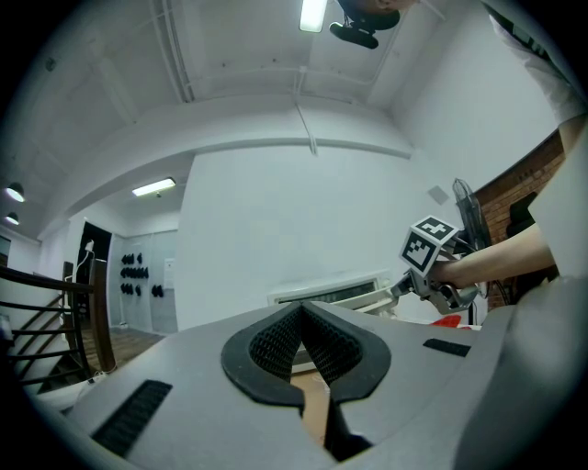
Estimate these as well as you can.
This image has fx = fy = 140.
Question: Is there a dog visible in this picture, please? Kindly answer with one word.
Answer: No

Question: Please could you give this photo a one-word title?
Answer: Workshop

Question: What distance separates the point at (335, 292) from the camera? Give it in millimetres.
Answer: I'd say 394 millimeters.

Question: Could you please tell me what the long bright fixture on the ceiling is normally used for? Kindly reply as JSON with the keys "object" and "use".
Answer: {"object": "ceiling light", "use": "lighting the room"}

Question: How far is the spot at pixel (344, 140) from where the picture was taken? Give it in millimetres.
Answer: Approximately 1086 millimeters.

